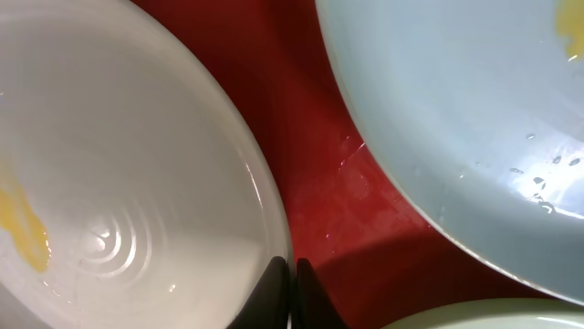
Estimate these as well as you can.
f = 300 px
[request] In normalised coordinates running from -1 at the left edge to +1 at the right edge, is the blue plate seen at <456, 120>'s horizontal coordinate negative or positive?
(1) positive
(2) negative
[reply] (1) positive
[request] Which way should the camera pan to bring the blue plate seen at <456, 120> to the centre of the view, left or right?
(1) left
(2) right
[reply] (2) right
